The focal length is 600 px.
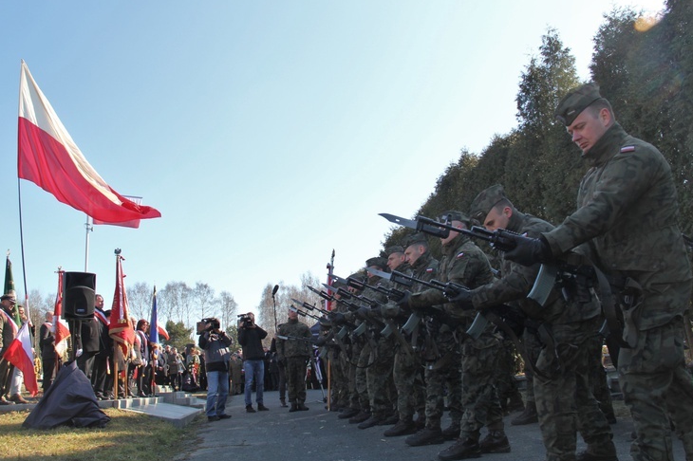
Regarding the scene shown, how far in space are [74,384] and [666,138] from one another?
45.0 feet

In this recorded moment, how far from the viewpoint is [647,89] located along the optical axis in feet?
48.2

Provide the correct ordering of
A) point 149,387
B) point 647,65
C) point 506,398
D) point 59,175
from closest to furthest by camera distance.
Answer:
1. point 506,398
2. point 59,175
3. point 647,65
4. point 149,387

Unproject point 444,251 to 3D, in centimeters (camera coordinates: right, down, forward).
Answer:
(108, 24, 667)

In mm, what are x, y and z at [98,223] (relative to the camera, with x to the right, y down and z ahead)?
(-5014, -143, 12231)

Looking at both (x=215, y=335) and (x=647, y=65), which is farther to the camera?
(x=647, y=65)

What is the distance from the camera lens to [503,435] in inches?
239

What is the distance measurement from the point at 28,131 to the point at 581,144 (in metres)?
10.5

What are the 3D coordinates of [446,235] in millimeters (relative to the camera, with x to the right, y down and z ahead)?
(652, 34, 3936)

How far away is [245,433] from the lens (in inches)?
369

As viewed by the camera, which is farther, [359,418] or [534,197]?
[534,197]

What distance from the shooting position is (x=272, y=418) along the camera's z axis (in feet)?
38.5

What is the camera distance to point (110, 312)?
12.1 meters

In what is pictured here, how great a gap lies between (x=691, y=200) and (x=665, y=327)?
12.5 m

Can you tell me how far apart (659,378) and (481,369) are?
284 cm

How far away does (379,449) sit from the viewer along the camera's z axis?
271 inches

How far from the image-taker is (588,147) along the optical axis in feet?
12.3

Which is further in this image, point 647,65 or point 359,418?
point 647,65

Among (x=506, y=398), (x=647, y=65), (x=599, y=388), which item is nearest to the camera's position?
(x=599, y=388)

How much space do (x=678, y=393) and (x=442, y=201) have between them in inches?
940

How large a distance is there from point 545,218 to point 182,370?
57.1ft

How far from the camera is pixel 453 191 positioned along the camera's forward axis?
85.9 ft

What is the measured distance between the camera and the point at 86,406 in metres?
8.38
